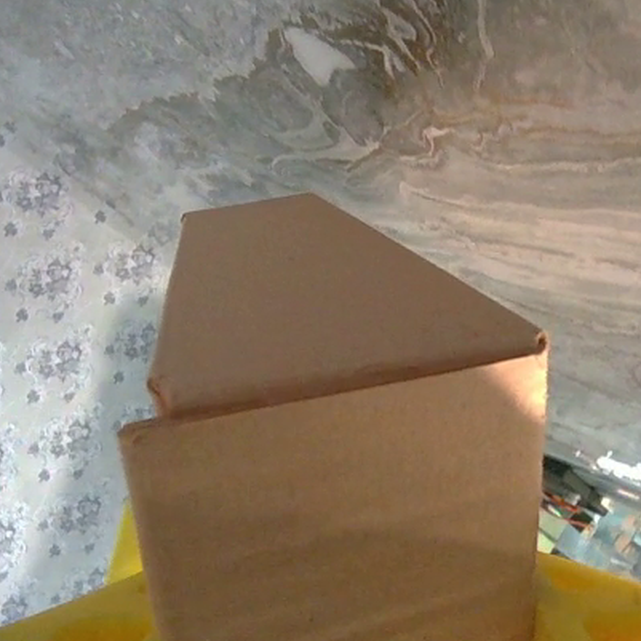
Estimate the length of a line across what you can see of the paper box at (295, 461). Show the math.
True size ≈ 4.2 cm
Edge pixels: (125, 461), (541, 461)
Size in pixels = 541 - 125 = 416 px
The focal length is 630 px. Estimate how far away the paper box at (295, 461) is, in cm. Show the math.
Depth = focal length · true size / size in pixels = 630 · 4.2 / 416 = 6.4 cm
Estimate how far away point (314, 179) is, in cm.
24.1
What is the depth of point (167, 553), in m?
0.06
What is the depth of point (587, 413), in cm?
29.5
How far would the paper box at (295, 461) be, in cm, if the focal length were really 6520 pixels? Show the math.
Depth = focal length · true size / size in pixels = 6520 · 4.2 / 416 = 65.8 cm
